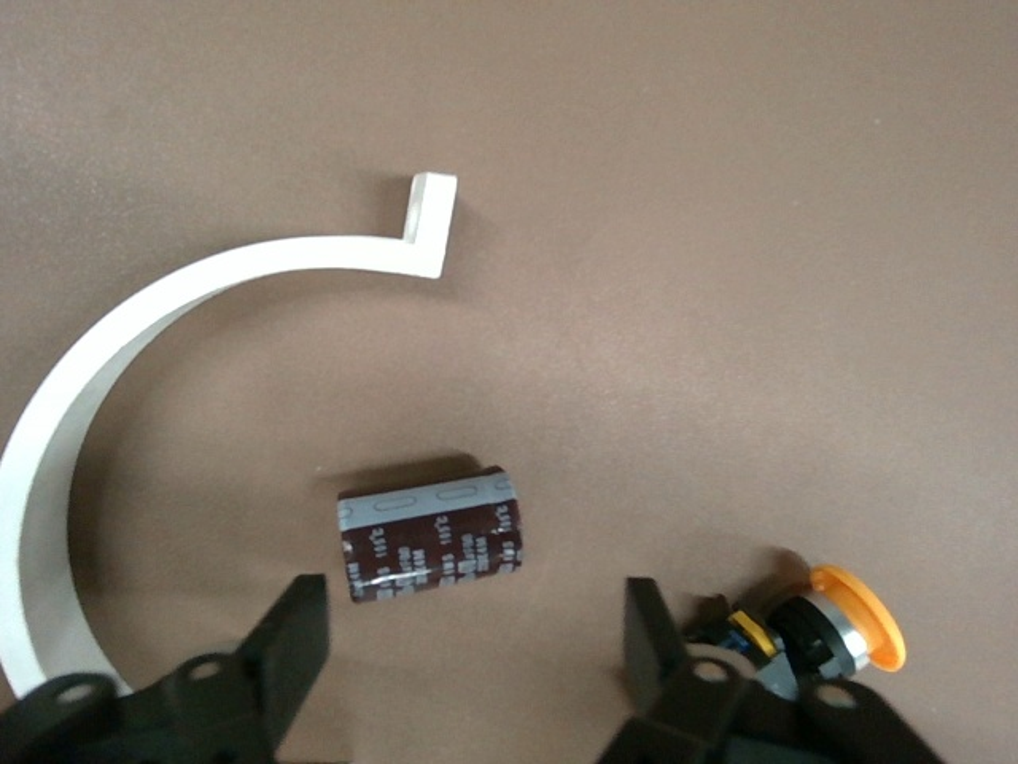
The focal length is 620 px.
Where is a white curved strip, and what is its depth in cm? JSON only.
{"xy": [108, 350], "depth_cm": 13.3}
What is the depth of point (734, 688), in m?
0.105
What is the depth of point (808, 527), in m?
0.222
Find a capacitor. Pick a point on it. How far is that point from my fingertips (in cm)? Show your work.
Where the fingertips would meet: at (475, 622), depth: about 16.4 cm
Capacitor: at (433, 530), depth: about 15.5 cm
Ahead = object depth - fingertip depth = 15.5 - 16.4 = -0.9 cm
Right of the fingertips: about -1.0 cm
Down from the fingertips: about -2.7 cm
Total distance = sqrt(ahead^2 + right^2 + down^2) = sqrt((-0.9)^2 + (-1.0)^2 + (-2.7)^2) = 3.0 cm
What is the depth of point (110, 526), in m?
0.157
